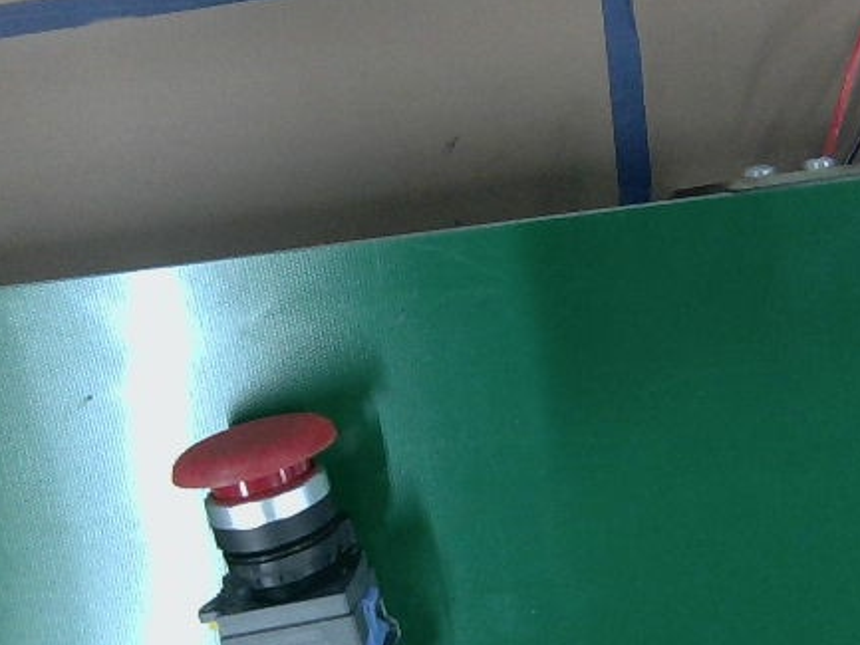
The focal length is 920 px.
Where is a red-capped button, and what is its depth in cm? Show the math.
Pixel: (257, 459)
Edge pixels: (173, 480), (334, 440)
Apparent size = √((334 - 173)² + (480 - 440)²) = 166 px
True size ≈ 3.9 cm
Distance = focal length · true size / apparent size = 920 · 3.9 / 166 = 21.6 cm
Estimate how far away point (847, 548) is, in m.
0.230
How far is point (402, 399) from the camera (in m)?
0.232
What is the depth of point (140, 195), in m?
0.299
